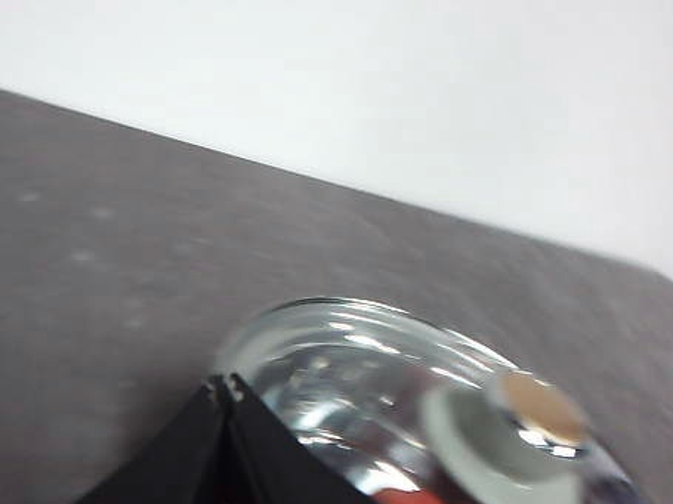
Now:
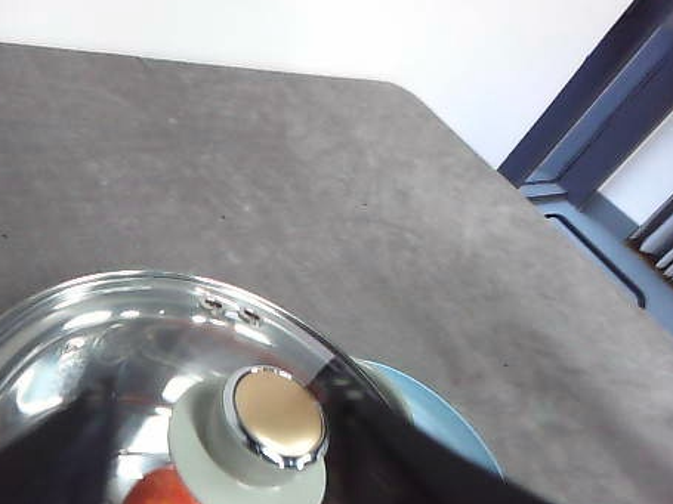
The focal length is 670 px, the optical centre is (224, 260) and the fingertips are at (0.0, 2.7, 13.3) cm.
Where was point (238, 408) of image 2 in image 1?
[504, 394]
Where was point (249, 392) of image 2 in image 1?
[512, 385]
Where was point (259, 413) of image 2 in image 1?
[522, 400]
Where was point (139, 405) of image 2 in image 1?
[363, 459]
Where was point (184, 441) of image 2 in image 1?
[444, 433]
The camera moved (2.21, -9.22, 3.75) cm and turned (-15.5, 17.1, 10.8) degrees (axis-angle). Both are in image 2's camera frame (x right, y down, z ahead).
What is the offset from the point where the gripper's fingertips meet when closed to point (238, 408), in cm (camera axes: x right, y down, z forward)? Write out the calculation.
Same point in image 1: (504, 394)
Lens distortion: small
Corrected for the turn = (504, 394) rotated by (15.5, -17.1, -10.8) degrees = (290, 175)
Shift in y = 175 − 408 = -233 px
Pixels from centre = 175 − 260 = -85 px
Depth = (focal length × move down − pixels from centre × move ahead) ÷ shift = (670 × (-9.22) − (-85) × 3.75) ÷ (-233) = (-6177.4 − (-318.75)) ÷ (-233) = -5858.65 ÷ (-233) = 25.1 cm
Right of the camera = (x − centre x) × depth ÷ focal length = (238 − 224) × 25.1 ÷ 670 = 0.5 cm
Down from the camera = (y − centre y) × depth ÷ focal length = (408 − 260) × 25.1 ÷ 670 = 5.5 cm
From the fingertips = (right, down, depth) − fingertips = (0.5, 5.5, 25.1) − (0.0, 2.7, 13.3) = (0.5, 2.8, 11.8) cm
Is that point where the fingertips would close? no
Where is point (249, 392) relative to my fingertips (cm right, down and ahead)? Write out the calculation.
Same point in image 1: (512, 385)
Lens distortion: small
Corrected for the turn = (512, 385) rotated by (15.5, -17.1, -10.8) degrees = (296, 166)
Shift in y = 166 − 392 = -226 px
Pixels from centre = 166 − 260 = -94 px
Depth = (focal length × move down − pixels from centre × move ahead) ÷ shift = (670 × (-9.22) − (-94) × 3.75) ÷ (-226) = (-6177.4 − (-352.5)) ÷ (-226) = -5824.9 ÷ (-226) = 25.8 cm
Right of the camera = (x − centre x) × depth ÷ focal length = (249 − 224) × 25.8 ÷ 670 = 1.0 cm
Down from the camera = (y − centre y) × depth ÷ focal length = (392 − 260) × 25.8 ÷ 670 = 5.1 cm
From the fingertips = (right, down, depth) − fingertips = (1.0, 5.1, 25.8) − (0.0, 2.7, 13.3) = (1.0, 2.4, 12.5) cm
Is that point where the fingertips would close? no
